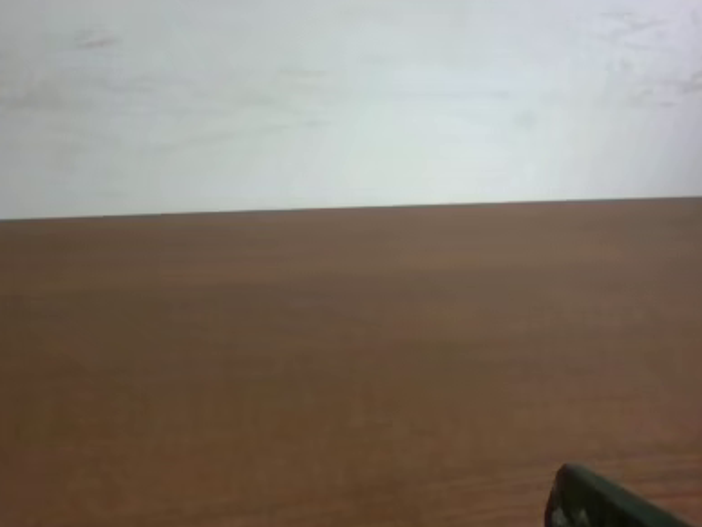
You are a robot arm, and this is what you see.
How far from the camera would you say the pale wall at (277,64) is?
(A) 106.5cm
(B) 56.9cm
B
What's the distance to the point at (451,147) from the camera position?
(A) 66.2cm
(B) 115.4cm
A
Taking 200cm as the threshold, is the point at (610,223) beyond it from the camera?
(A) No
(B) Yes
A
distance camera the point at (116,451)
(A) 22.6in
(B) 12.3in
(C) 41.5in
B
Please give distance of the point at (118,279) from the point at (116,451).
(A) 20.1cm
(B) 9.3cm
A
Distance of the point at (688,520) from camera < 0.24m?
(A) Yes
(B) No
B
